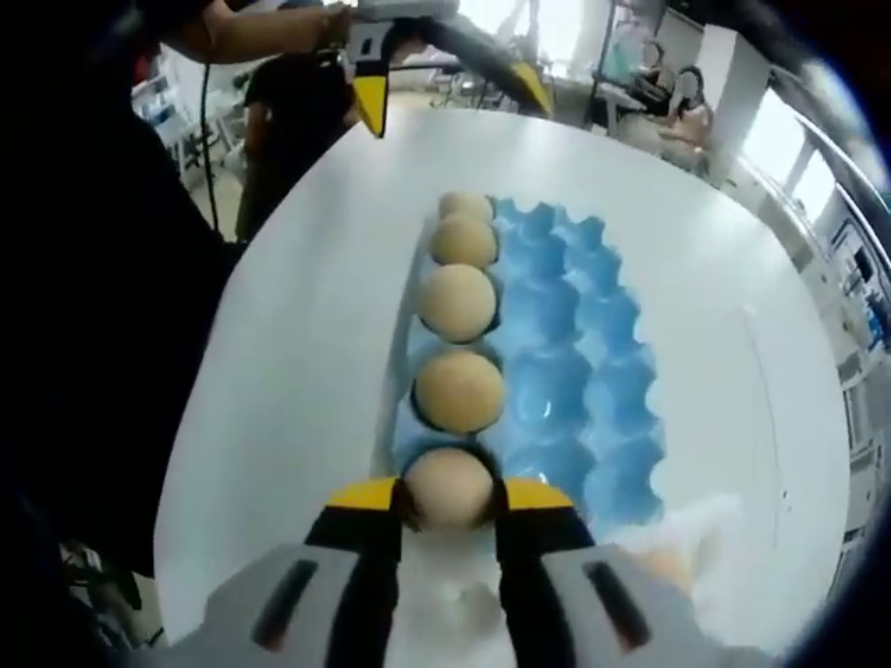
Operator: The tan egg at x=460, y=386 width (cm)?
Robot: Approx. 3.9 cm.
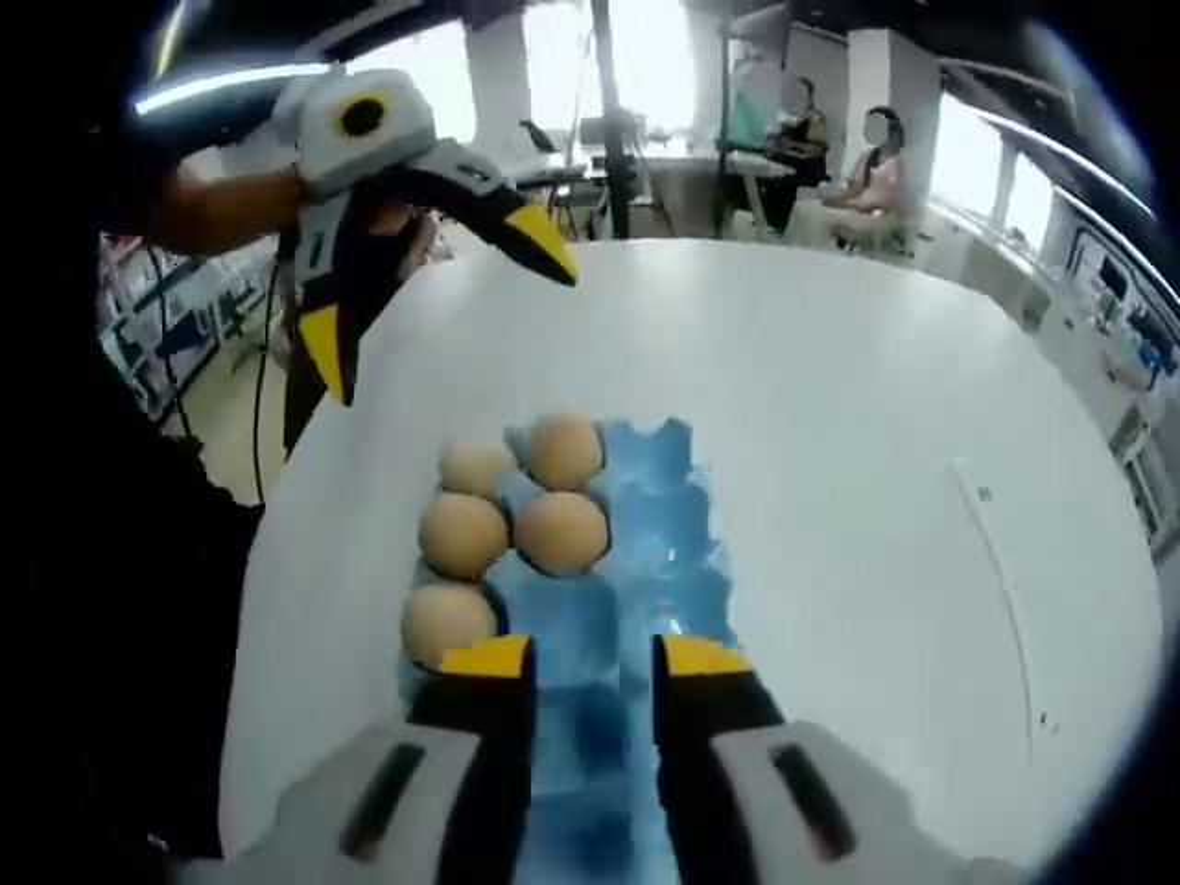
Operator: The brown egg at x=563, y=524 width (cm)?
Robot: Approx. 4.0 cm.
